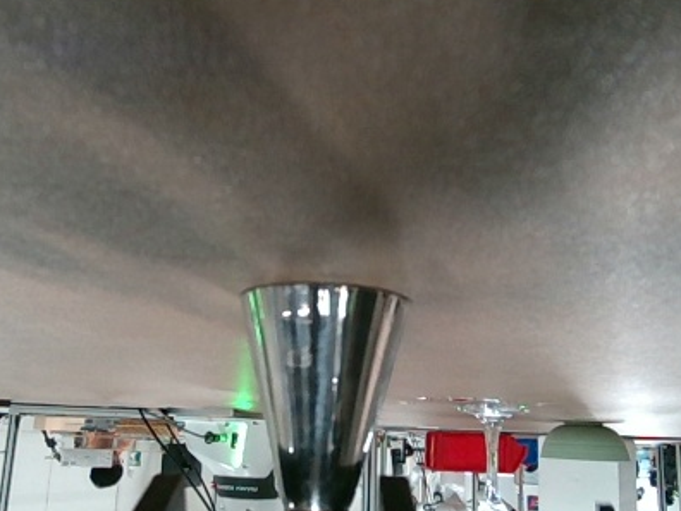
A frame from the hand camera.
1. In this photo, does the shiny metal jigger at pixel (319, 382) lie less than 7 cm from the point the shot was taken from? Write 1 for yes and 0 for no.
0
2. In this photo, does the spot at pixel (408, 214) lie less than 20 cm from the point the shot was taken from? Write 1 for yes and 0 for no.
1
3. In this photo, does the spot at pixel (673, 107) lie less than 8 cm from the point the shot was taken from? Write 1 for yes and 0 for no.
1
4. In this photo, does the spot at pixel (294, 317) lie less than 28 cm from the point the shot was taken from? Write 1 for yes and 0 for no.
1
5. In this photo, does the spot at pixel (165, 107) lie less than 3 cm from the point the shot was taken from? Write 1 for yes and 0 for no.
0
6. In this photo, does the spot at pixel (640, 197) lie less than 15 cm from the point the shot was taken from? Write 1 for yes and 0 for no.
1
